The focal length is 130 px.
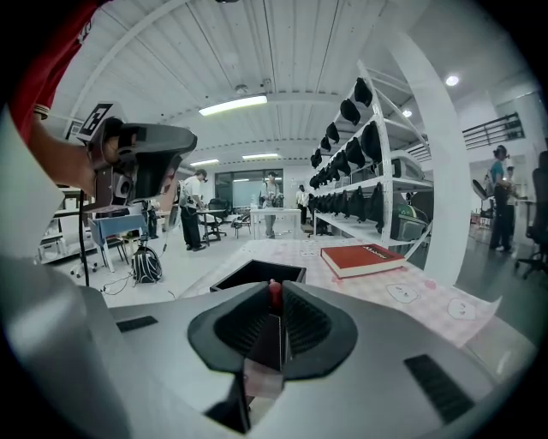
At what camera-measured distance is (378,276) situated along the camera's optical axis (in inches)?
11.96

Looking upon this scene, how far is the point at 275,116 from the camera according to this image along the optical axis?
8.401 feet

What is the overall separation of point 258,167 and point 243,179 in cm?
69.0

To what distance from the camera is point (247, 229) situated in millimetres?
4489

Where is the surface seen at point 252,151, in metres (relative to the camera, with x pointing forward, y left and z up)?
(4.125, 0.791, 2.332)

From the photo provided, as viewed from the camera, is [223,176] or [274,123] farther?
[223,176]

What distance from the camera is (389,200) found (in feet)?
2.012

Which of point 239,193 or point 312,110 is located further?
point 239,193

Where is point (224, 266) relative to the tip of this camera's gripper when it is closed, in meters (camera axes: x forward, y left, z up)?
(0.299, 0.163, -0.108)

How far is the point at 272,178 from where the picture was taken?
112.26 inches

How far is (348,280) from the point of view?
311mm

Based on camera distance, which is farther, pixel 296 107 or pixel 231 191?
pixel 231 191

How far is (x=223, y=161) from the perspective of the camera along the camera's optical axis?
4.337 metres

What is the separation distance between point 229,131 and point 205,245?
3.123 meters

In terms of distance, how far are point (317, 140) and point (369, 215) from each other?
3994mm

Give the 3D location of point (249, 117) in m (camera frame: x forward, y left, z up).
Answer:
(2.544, 0.598, 2.394)

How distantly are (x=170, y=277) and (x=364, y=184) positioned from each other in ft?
8.382

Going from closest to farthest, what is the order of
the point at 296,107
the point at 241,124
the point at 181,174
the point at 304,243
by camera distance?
1. the point at 304,243
2. the point at 296,107
3. the point at 241,124
4. the point at 181,174

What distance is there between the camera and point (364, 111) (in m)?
0.922

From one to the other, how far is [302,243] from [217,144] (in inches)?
180.31

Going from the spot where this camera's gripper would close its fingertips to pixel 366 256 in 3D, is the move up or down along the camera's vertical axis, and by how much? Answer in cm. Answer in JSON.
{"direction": "down", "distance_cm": 7.5}

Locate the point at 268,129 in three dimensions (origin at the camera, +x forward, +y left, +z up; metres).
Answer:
(3.128, 0.181, 2.469)

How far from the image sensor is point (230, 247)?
9.095ft

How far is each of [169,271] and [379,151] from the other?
2.858 metres

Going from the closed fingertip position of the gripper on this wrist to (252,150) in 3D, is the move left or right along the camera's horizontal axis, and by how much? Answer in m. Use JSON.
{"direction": "left", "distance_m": 0.766}

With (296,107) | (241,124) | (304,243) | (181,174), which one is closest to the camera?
(304,243)

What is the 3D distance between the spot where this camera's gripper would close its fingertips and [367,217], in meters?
0.864
